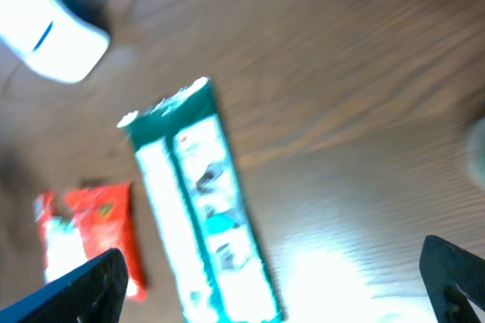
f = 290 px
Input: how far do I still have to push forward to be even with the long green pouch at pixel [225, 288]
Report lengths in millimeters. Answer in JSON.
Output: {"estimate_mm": 185}
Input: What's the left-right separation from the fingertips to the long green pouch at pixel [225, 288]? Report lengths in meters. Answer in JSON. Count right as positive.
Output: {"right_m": -0.05}
